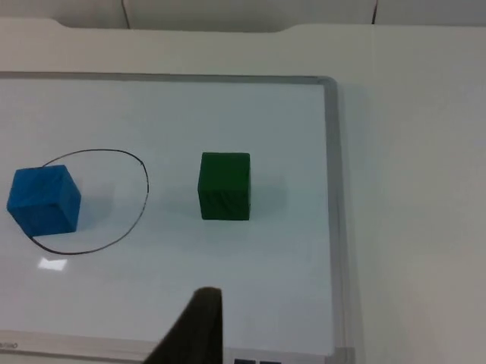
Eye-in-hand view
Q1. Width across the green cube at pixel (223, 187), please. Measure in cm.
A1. 4.9

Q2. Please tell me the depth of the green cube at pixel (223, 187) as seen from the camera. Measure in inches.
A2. 17.2

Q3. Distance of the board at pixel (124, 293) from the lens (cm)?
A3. 43.0

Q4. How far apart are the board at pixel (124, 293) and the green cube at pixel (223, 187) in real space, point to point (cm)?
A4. 13.5

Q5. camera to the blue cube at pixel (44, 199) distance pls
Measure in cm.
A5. 44.2

